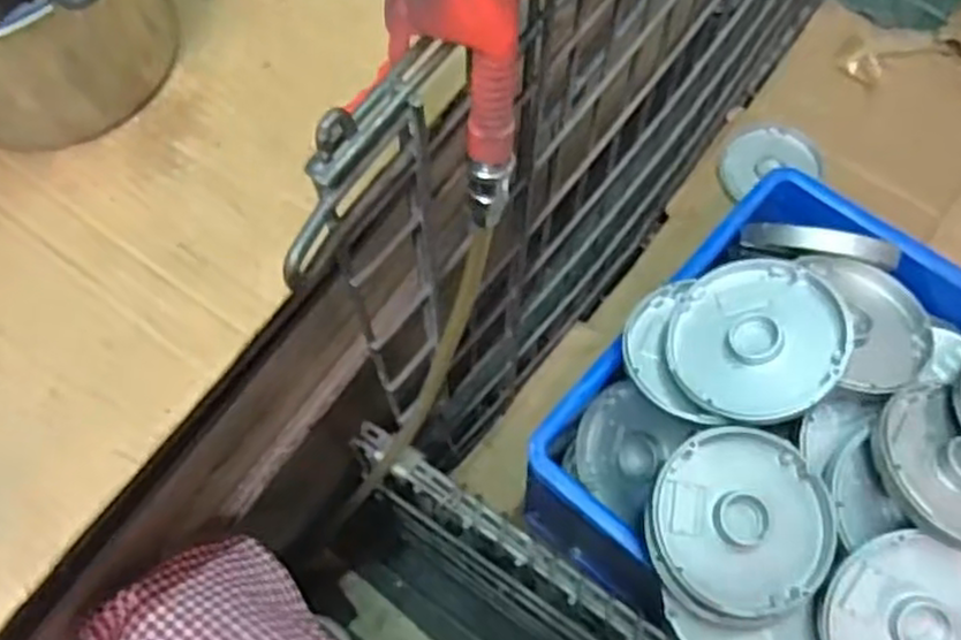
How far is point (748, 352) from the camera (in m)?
0.674
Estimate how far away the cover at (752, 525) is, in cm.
64.2
